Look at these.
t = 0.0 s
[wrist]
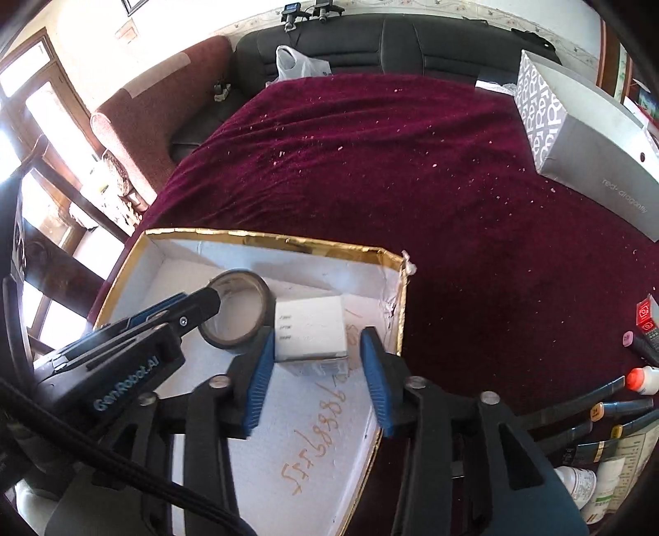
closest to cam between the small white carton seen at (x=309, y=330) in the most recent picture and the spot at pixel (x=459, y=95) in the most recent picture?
small white carton seen at (x=309, y=330) in the most recent picture
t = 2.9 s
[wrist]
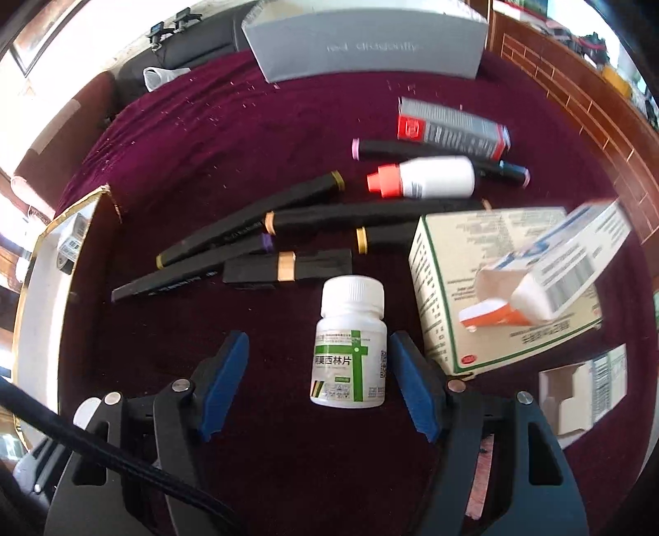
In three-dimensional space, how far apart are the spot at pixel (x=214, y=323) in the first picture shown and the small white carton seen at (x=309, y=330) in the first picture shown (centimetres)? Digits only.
8.5
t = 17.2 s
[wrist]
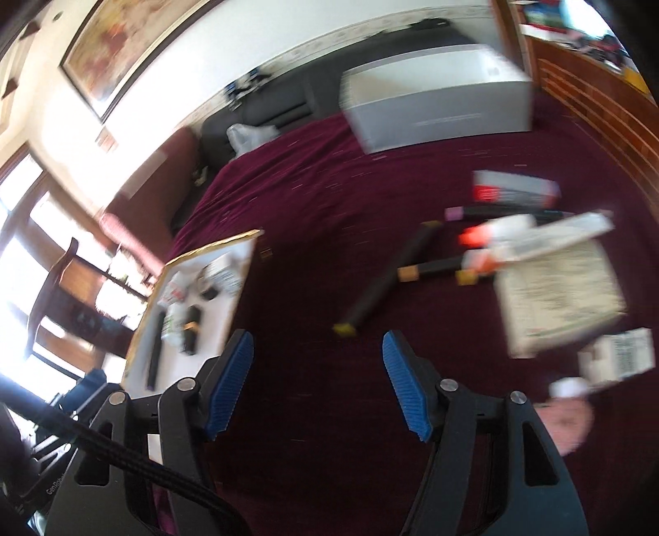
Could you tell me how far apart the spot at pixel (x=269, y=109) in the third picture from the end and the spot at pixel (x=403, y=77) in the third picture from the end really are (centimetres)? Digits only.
25.1
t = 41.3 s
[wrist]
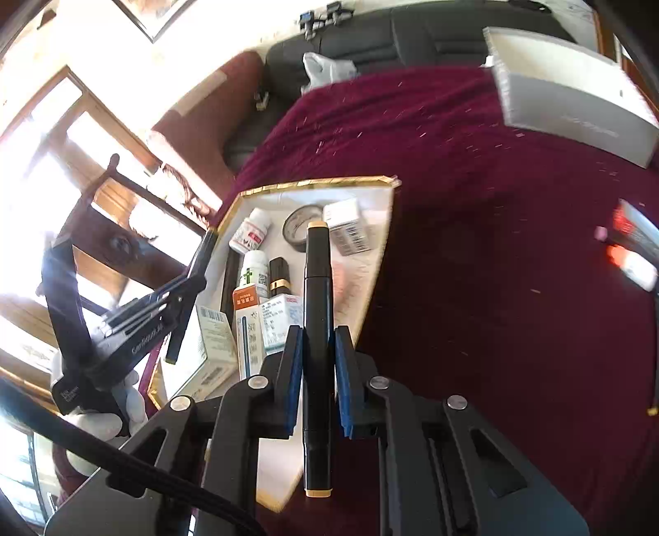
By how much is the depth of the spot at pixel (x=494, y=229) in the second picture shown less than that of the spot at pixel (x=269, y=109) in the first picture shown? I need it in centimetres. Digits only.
25.2
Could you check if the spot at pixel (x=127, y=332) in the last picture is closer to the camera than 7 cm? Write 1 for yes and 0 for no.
0
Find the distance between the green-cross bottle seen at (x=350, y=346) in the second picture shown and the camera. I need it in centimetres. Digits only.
9.6
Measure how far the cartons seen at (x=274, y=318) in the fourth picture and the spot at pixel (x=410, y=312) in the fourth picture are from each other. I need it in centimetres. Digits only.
11.4
